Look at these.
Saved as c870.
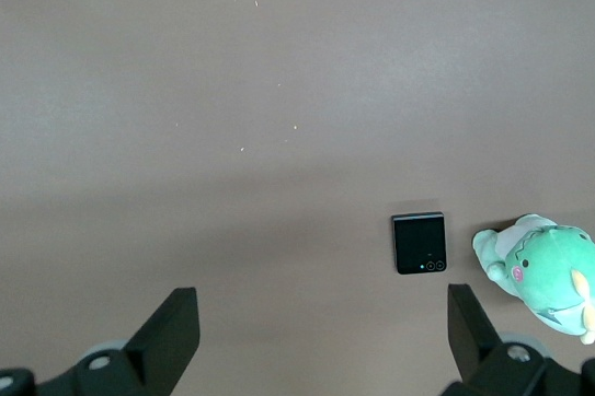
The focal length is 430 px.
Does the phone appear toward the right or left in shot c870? right
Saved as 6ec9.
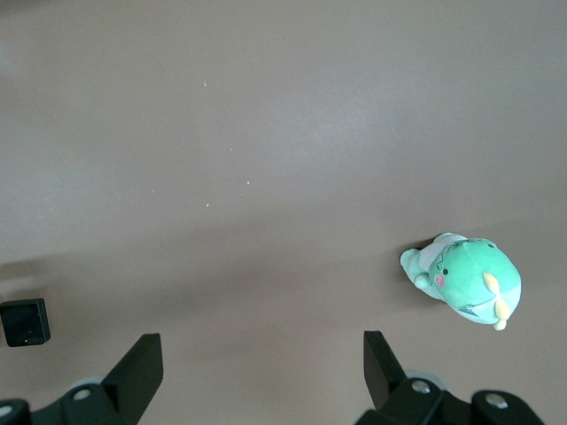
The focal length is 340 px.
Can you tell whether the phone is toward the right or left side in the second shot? left
